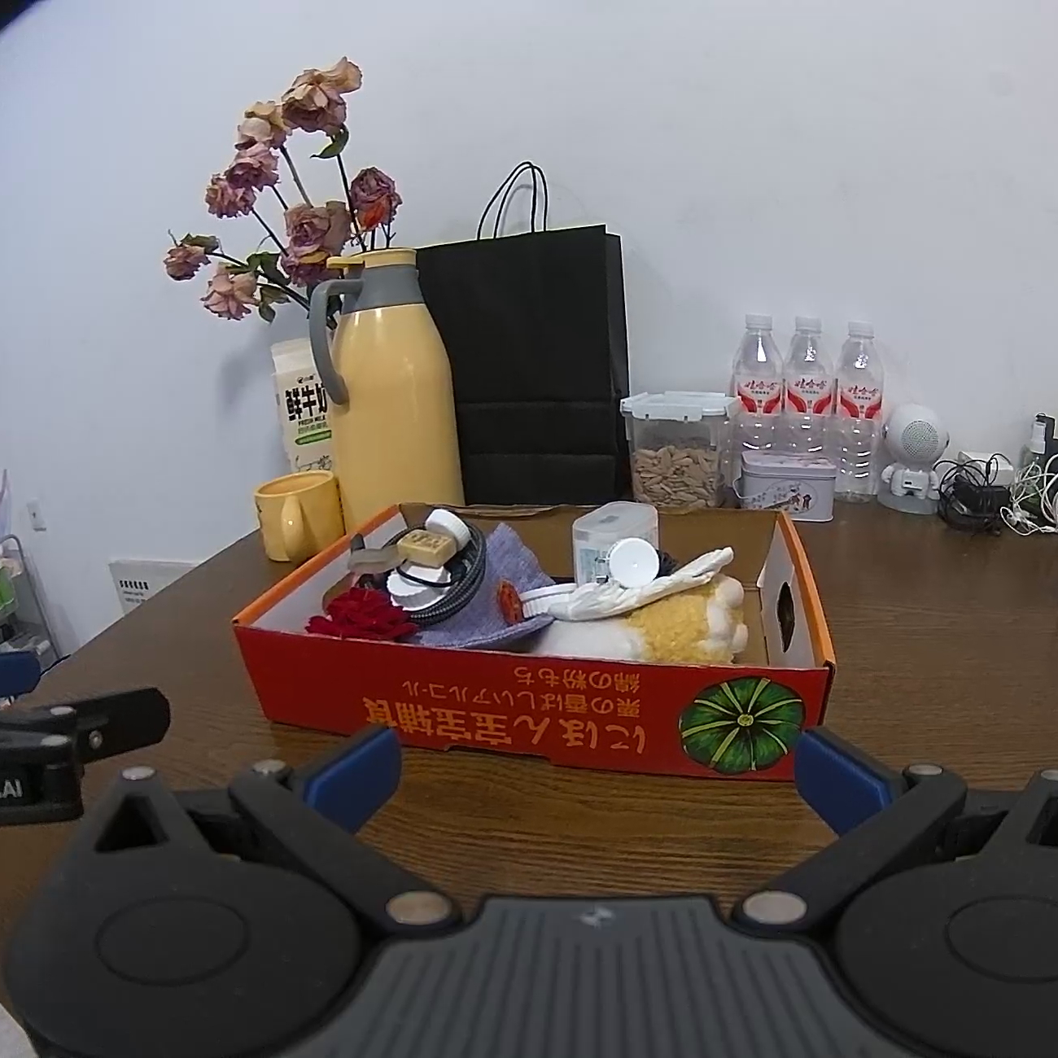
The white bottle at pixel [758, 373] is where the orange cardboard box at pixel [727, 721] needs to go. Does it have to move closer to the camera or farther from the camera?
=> Farther.
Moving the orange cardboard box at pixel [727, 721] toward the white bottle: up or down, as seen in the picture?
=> Up.
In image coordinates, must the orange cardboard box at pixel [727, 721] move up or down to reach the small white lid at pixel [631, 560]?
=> Up.
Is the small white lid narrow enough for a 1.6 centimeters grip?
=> No.
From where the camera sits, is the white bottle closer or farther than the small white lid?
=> Farther.
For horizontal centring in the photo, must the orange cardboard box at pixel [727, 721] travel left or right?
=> Left.
